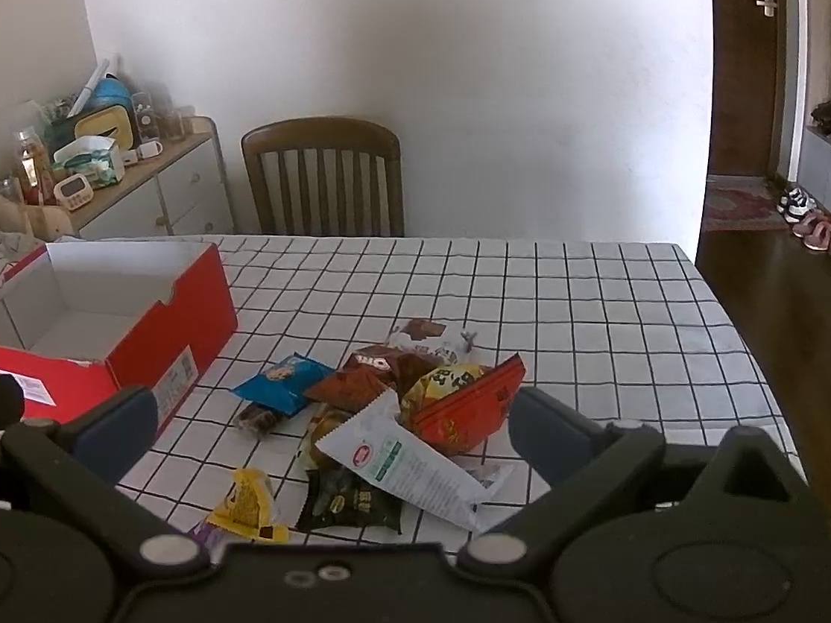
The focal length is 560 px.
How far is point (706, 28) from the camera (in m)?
0.972
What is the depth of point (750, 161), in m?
2.372
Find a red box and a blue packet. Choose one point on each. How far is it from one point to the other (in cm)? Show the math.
Red box: pixel (84, 320), depth ≈ 67.1 cm
Blue packet: pixel (279, 387), depth ≈ 45.7 cm
Difference across the image ≈ 28.3 cm
Depth difference = 67.1 - 45.7 = 21.4 cm
Straight-line distance = sqrt(difference across the image^2 + depth difference^2) = sqrt(28.3^2 + 21.4^2) = 35.5 cm
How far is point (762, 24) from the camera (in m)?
2.021
